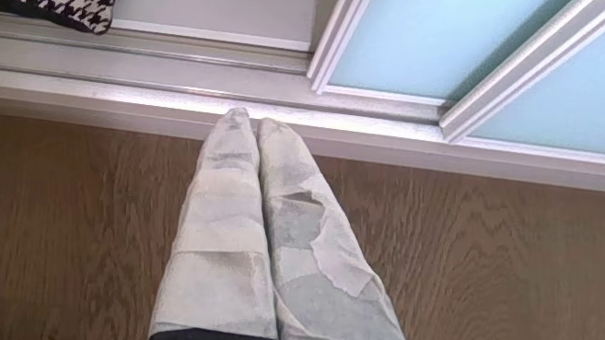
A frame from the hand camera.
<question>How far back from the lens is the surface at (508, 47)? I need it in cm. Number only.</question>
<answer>57.1</answer>
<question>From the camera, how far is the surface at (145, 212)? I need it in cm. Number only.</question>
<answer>68.2</answer>
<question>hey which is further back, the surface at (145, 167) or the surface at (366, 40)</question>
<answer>surface at (145, 167)</answer>
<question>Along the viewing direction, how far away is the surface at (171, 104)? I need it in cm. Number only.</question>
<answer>65.4</answer>
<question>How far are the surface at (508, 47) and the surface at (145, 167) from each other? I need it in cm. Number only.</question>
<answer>40.3</answer>
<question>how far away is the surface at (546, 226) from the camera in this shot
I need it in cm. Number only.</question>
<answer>78.0</answer>
